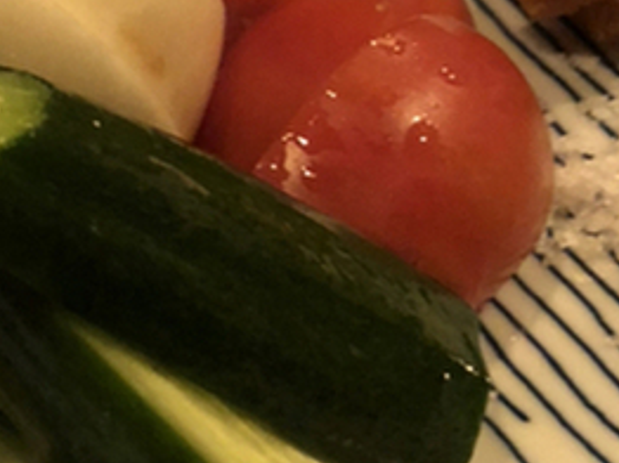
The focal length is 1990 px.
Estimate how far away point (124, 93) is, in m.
0.189
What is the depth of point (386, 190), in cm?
19.6
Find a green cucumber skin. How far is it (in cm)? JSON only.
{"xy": [230, 289], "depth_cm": 17.0}
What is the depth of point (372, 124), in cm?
19.8
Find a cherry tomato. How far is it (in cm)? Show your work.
Pixel: (426, 154)
Endpoints: (320, 90), (542, 227)
Apparent size = √((542 − 320)² + (227 − 90)²) = 261 px
Actual size ≈ 2.6 cm
Distance from the camera = focal length × actual size ÷ apparent size = 1990 × 2.6 ÷ 261 = 19.8 cm
